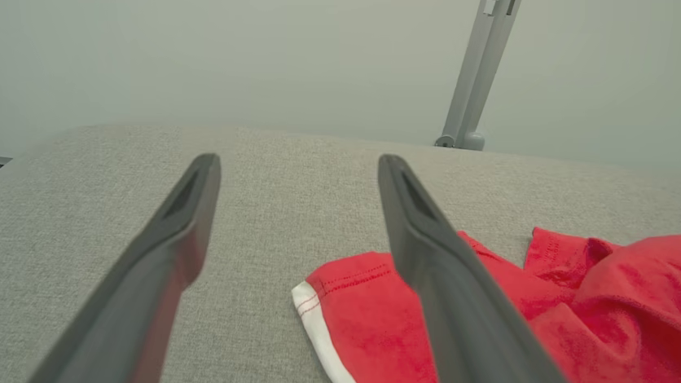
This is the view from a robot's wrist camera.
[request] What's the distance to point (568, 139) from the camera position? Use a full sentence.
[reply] The camera sees point (568, 139) at a depth of 81.6 cm.
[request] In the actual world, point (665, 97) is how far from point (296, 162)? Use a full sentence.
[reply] Point (665, 97) and point (296, 162) sit about 74.4 cm from each other.
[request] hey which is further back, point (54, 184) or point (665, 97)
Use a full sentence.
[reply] In terms of distance to the camera, between point (54, 184) and point (665, 97) the larger belongs to point (665, 97).
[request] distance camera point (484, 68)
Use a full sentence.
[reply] Along the camera's viewing axis, point (484, 68) is 72.3 cm out.
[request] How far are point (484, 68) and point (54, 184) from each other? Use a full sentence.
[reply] The distance separating point (484, 68) and point (54, 184) is roughly 68.1 cm.
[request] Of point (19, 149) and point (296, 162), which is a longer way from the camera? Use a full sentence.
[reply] Depth comparison of point (19, 149) and point (296, 162): the farther is point (19, 149).
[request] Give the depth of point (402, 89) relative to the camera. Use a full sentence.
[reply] From the lens, point (402, 89) is about 72.8 cm away.
